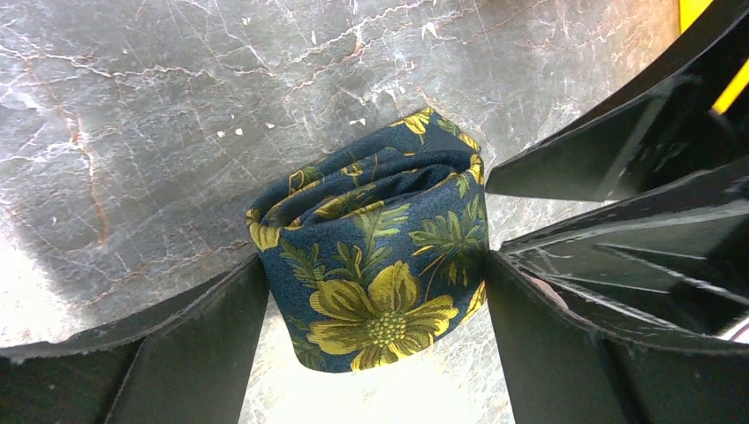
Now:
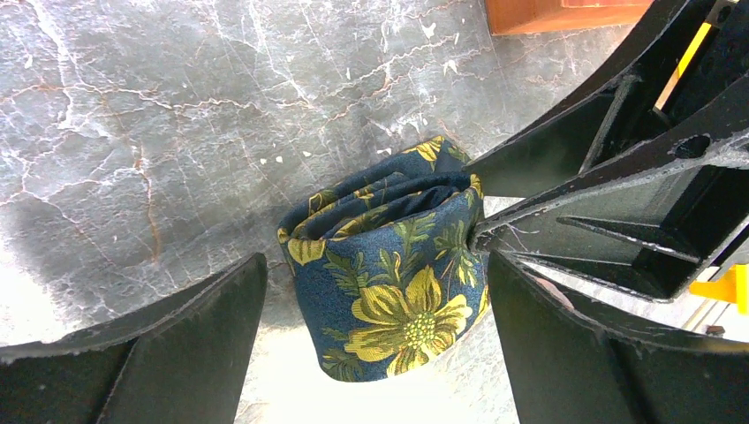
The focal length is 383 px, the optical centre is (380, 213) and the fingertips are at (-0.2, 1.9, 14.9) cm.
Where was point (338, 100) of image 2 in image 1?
[304, 66]
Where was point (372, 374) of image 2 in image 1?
[336, 367]
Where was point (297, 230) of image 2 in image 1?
[272, 210]
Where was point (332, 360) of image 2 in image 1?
[299, 347]
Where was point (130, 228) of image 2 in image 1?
[71, 208]
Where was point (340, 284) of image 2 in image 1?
[297, 275]
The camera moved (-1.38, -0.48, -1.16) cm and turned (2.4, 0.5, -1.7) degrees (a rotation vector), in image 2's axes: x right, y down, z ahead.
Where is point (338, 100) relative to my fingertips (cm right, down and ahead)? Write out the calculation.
Same point in image 1: (304, 66)
Lens distortion: small
With the camera's turn undone = (304, 66) rotated by (-2.4, -0.5, 1.7) degrees = (306, 82)
Disparity in x = 306 - 338 = -32 px
Pixels from centre = 306 - 380 = -74 px
Depth = (focal length * move right - pixels from centre * move ahead) / disparity = (383 * (-1.38) - (-74) * (-1.16)) / (-32) = (-528.54 - 85.84) / (-32) = -614.38 / (-32) = 19.2 cm
Right of the camera = (x - centre x) * depth / focal length = (338 - 380) * 19.2 / 383 = -2.1 cm
Down from the camera = (y - centre y) * depth / focal length = (100 - 213) * 19.2 / 383 = -5.7 cm
From the fingertips = (right, down, depth) - fingertips = (-2.1, -5.7, 19.2) - (-0.2, 1.9, 14.9) = (-1.9, -7.6, 4.3) cm
Between the fingers? no
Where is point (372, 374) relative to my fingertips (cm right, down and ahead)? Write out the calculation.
Same point in image 1: (336, 367)
Lens distortion: small
With the camera's turn undone = (336, 367) rotated by (-2.4, -0.5, 1.7) degrees = (327, 385)
Disparity in x = 327 - 372 = -45 px
Pixels from centre = 327 - 380 = -53 px
Depth = (focal length * move right - pixels from centre * move ahead) / disparity = (383 * (-1.38) - (-53) * (-1.16)) / (-45) = (-528.54 - 61.48) / (-45) = -590.02 / (-45) = 13.1 cm
Right of the camera = (x - centre x) * depth / focal length = (372 - 380) * 13.1 / 383 = -0.3 cm
Down from the camera = (y - centre y) * depth / focal length = (374 - 213) * 13.1 / 383 = 5.5 cm
From the fingertips = (right, down, depth) - fingertips = (-0.3, 5.5, 13.1) - (-0.2, 1.9, 14.9) = (-0.1, 3.6, -1.8) cm
Between the fingers? maybe
